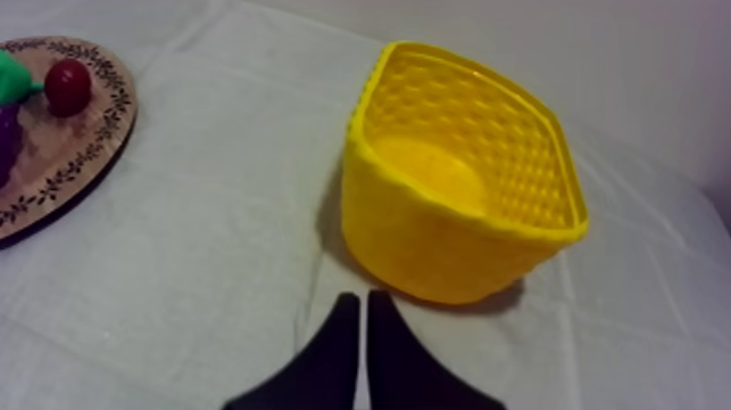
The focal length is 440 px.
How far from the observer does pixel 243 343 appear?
26.3 cm

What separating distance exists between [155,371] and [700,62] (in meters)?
0.83

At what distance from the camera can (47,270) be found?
24.9 centimetres

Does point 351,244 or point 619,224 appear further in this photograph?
point 619,224

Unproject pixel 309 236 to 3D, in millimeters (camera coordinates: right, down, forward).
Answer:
(-43, 24, 339)

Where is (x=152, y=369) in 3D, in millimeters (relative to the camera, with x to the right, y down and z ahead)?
(-129, 99, 232)

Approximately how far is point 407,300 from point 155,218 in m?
0.20

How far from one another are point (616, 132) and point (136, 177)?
71.5cm

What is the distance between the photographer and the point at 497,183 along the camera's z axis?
0.42 meters

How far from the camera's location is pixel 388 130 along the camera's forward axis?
43.9 centimetres

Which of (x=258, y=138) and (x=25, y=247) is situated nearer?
(x=25, y=247)

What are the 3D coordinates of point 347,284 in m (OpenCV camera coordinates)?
(-0.013, 0.057, 0.317)

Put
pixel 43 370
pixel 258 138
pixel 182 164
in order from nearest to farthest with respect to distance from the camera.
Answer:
pixel 43 370 → pixel 182 164 → pixel 258 138

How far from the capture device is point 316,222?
13.84 inches

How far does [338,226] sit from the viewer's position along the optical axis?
0.35 metres

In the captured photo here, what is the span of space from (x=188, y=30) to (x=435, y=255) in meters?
0.45

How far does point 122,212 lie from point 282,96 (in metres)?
0.22

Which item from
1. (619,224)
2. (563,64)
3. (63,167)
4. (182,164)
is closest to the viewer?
(63,167)

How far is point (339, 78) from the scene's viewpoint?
0.52 m

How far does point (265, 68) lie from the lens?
1.631 ft

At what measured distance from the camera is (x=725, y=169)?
660 millimetres

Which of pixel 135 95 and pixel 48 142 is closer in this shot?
pixel 48 142

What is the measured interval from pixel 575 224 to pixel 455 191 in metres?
0.15
